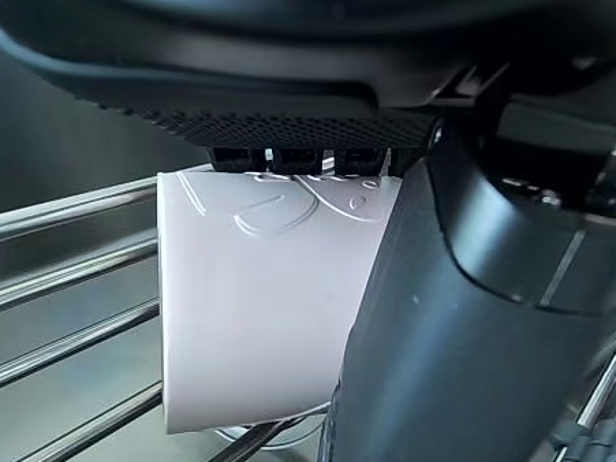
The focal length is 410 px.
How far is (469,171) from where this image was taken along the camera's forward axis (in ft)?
0.19

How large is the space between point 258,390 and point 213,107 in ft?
0.25

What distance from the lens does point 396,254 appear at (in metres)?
0.07

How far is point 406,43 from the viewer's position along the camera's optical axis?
4.9cm

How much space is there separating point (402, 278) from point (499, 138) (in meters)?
0.03

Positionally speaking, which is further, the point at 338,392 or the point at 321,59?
the point at 338,392

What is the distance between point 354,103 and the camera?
0.203ft

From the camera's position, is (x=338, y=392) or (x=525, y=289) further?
(x=338, y=392)

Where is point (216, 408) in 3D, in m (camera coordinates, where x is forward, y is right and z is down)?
(0.114, -0.024, 0.047)

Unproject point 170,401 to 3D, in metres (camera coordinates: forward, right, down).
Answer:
(0.111, -0.036, 0.044)

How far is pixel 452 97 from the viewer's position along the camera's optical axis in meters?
0.06

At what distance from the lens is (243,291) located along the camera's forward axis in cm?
10.1

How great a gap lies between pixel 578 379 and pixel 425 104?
0.05 metres

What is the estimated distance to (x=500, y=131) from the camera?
5.9 cm

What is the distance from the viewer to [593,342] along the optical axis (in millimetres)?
62

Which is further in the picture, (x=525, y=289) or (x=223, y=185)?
(x=223, y=185)
